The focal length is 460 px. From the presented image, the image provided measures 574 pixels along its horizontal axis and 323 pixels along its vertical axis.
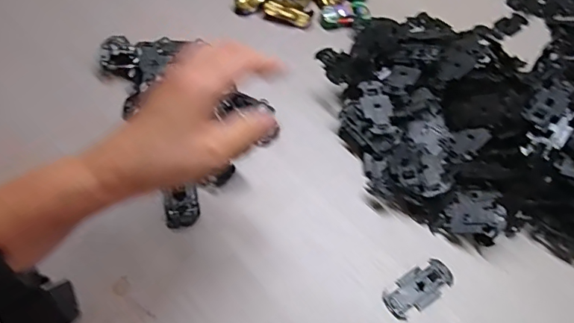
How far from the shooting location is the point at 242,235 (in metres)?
0.419

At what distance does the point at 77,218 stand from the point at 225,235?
150 millimetres

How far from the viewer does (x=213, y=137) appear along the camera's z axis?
0.305m

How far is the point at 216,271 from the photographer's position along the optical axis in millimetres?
396

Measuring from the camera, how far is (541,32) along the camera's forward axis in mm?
617

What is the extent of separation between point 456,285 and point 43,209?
0.328 m

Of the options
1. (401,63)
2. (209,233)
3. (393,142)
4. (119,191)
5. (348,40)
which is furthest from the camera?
(348,40)

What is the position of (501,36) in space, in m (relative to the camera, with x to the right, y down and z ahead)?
(0.280, -0.163, 0.611)

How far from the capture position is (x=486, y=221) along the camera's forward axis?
410 millimetres

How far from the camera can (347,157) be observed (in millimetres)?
473

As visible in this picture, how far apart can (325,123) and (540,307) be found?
26.8cm

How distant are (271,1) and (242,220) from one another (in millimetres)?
310

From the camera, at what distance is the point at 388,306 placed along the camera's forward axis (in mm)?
381

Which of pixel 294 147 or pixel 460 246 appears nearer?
pixel 460 246

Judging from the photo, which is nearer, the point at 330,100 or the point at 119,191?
the point at 119,191

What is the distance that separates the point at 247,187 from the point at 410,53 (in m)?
0.237

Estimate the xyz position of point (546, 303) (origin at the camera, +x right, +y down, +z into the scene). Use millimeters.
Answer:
(231, 127, 404)

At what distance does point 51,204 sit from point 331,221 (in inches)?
9.52

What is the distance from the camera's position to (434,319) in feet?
1.240

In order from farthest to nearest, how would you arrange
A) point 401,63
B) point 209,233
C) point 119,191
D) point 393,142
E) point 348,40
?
point 348,40, point 401,63, point 393,142, point 209,233, point 119,191

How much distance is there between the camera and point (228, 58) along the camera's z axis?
1.021 feet

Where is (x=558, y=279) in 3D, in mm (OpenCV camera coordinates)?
(248, 108, 416)

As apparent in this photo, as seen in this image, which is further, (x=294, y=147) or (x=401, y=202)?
(x=294, y=147)
